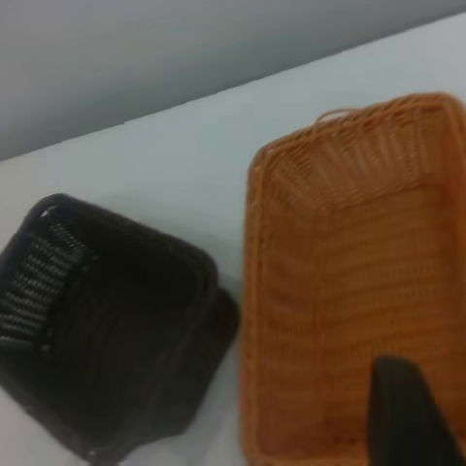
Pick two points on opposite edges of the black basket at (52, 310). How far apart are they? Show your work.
Physical size: about 20.7 cm
Opposite edges: (48, 429), (149, 229)
Apparent size = sqrt((149 - 48)^2 + (429 - 229)^2) = 224 px
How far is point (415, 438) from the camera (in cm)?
8.8
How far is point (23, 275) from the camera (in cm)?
70.5
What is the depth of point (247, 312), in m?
0.521
